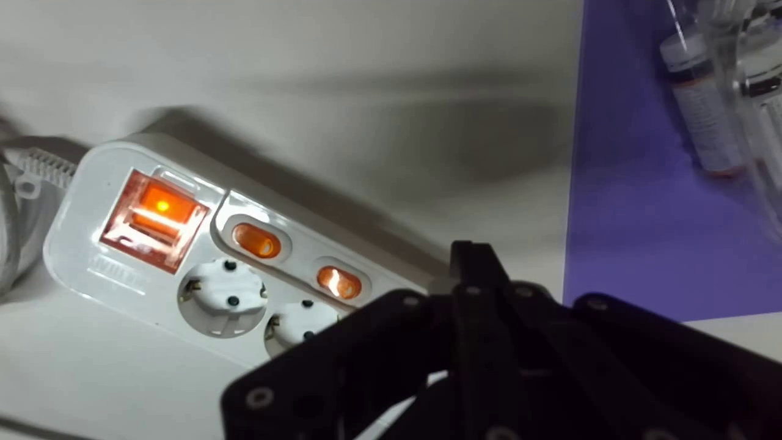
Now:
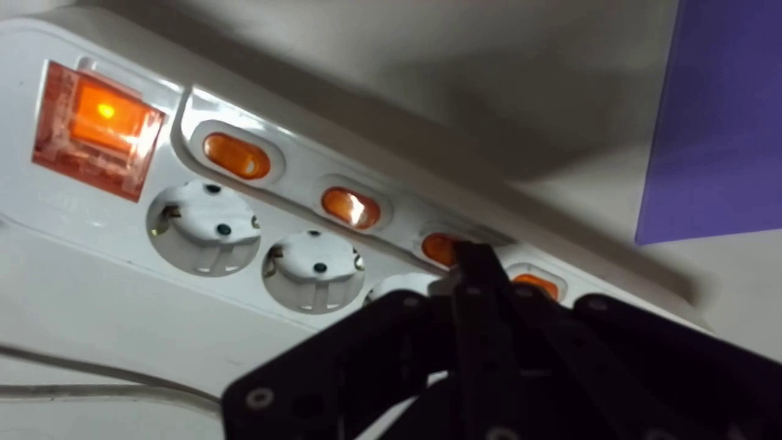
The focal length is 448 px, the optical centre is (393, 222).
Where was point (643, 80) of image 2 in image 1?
[553, 197]
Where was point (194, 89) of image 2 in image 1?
[231, 192]
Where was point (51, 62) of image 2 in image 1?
[134, 170]
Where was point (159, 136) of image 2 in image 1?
[202, 224]
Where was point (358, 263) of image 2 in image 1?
hidden
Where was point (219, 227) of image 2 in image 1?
[229, 299]
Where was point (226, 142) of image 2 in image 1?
[250, 230]
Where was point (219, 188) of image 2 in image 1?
[235, 266]
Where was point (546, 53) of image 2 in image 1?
[483, 176]
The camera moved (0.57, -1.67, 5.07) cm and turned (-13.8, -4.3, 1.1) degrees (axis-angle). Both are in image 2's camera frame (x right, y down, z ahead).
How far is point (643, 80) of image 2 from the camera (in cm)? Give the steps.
In image 1: (553, 197)
Lens distortion: small
Without the rotation = (553, 197) rotated by (13.8, 4.3, -1.1) degrees = (599, 79)
Parallax in x = 599 − 643 = -44 px
Pixels from centre = 599 − 393 = 206 px
Depth = (focal length × move right − pixels from centre × move ahead) / parallax = (448 × 0.57 − 206 × 5.07) / (-44) = (255.36 − 1044.42) / (-44) = -789.06 / (-44) = 17.9 cm
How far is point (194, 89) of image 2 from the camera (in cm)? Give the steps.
In image 1: (231, 192)
Lens distortion: small
Without the rotation = (231, 192) rotated by (13.8, 4.3, -1.1) degrees = (260, 85)
Parallax in x = 260 − 194 = 66 px
Pixels from centre = 260 − 393 = -133 px
Depth = (focal length × move right − pixels from centre × move ahead) / parallax = (448 × 0.57 − (-133) × 5.07) / 66 = (255.36 − (-674.31)) / 66 = 929.67 / 66 = 14.1 cm
